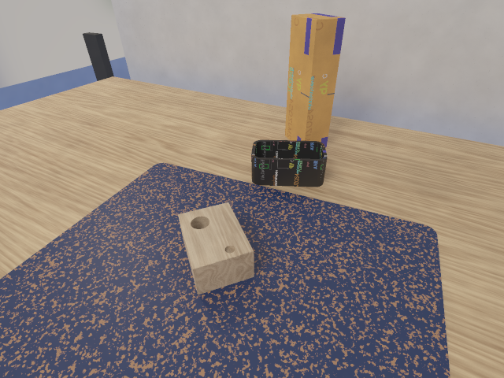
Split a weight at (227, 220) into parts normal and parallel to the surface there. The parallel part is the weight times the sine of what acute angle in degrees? 0°
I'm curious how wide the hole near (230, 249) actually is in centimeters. 1 centimeter
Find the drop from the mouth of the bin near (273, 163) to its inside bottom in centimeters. 4 centimeters
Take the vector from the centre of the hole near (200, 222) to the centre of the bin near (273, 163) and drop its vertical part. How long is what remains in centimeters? 18 centimeters
